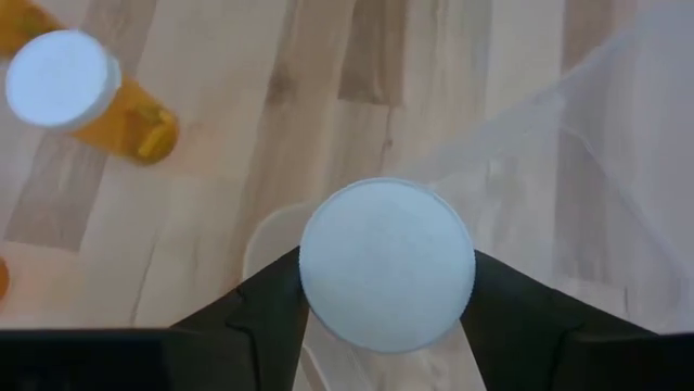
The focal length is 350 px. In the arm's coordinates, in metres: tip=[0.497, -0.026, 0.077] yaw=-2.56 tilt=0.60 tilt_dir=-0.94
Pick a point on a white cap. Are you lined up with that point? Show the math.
White cap: pixel (63, 72)
Where the gripper would land, going straight down: (382, 257)
Offset right in the image ≈ -0.134 m
Offset up in the image ≈ 0.080 m
Image right, in the arm's axes = (cos(yaw), sin(yaw)) = (cos(-2.56), sin(-2.56)) = (-0.836, -0.549)
Image up, in the arm's axes = (-sin(yaw), cos(yaw)) = (0.549, -0.836)
Move = offset right · image right + offset up · image up = -0.134 · (-0.836, -0.549) + 0.080 · (0.549, -0.836) = (0.156, 0.007) m
Target = tip + move = (0.497, -0.026) + (0.156, 0.007) = (0.653, -0.019) m
Distance to move = √(0.156² + 0.007²) = 0.156 m
Lined up (within 0.02 m)? 0.156 ≥ 0.02, so no
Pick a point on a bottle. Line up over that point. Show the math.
Bottle: pixel (71, 96)
Where the gripper would land, going straight down: (382, 257)
Offset right in the image ≈ -0.129 m
Offset up in the image ≈ 0.068 m
Image right, in the arm's axes = (cos(yaw), sin(yaw)) = (cos(-2.56), sin(-2.56)) = (-0.836, -0.549)
Image up, in the arm's axes = (-sin(yaw), cos(yaw)) = (0.549, -0.836)
Move = offset right · image right + offset up · image up = -0.129 · (-0.836, -0.549) + 0.068 · (0.549, -0.836) = (0.145, 0.014) m
Target = tip + move = (0.497, -0.026) + (0.145, 0.014) = (0.642, -0.012) m
Distance to move = √(0.145² + 0.014²) = 0.146 m
Lined up to begin with (within 0.02 m)? 0.146 ≥ 0.02, so no
